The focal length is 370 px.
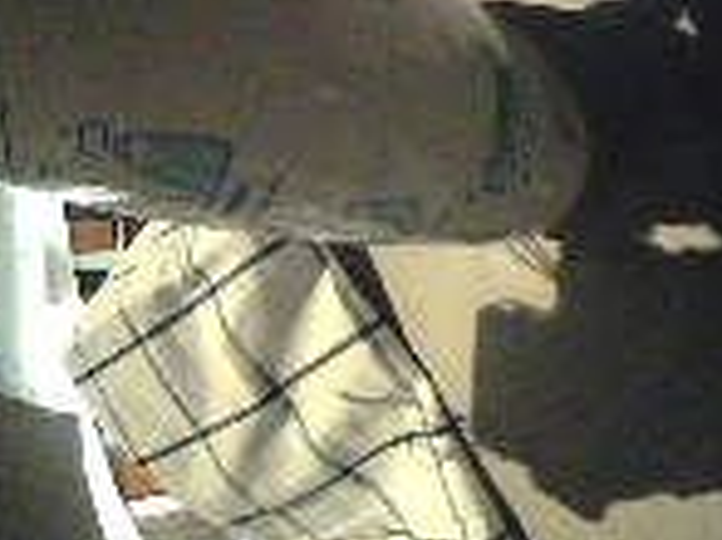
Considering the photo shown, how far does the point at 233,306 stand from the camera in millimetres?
177

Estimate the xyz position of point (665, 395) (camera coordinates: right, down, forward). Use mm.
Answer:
(81, 44, 86)

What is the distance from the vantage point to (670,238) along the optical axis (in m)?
0.075

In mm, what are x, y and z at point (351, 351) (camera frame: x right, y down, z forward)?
(-5, 36, 171)

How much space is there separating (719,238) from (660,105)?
0.038 metres

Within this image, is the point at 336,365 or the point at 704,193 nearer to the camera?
the point at 704,193

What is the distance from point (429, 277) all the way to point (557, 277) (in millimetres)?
56

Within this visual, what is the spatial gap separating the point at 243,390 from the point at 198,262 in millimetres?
62

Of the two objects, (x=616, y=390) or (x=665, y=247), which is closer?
(x=665, y=247)

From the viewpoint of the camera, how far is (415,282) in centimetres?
16.0

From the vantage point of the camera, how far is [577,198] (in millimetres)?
93

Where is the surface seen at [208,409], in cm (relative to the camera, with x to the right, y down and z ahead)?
(-7.9, 7.4, 19.3)

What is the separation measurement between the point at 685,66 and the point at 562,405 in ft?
0.369

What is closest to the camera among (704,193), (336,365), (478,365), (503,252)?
(704,193)

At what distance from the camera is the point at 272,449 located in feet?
0.626

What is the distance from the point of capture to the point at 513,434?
0.137m

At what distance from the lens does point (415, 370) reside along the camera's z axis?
0.552 ft

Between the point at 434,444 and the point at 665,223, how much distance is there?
13.0 centimetres

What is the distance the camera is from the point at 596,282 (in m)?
0.095

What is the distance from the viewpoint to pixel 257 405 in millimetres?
186

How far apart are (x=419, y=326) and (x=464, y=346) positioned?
24 mm

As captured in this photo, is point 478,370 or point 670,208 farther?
point 478,370

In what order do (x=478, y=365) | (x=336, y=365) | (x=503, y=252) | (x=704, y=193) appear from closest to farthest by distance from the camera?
(x=704, y=193) < (x=503, y=252) < (x=478, y=365) < (x=336, y=365)
